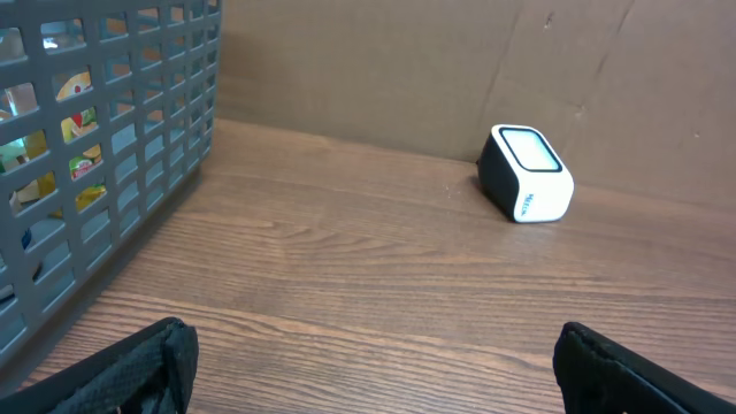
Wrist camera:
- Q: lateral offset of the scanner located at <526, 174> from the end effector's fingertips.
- Right: 7.6 inches
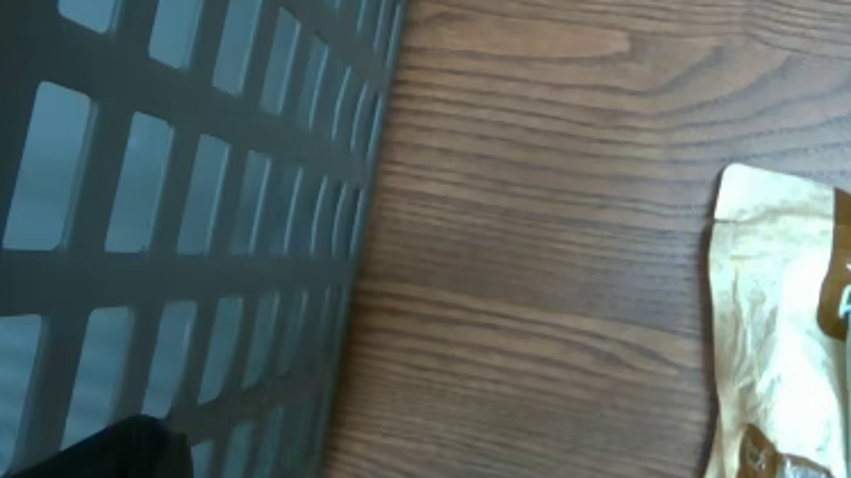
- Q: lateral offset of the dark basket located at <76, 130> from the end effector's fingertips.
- Left: 2.8 inches
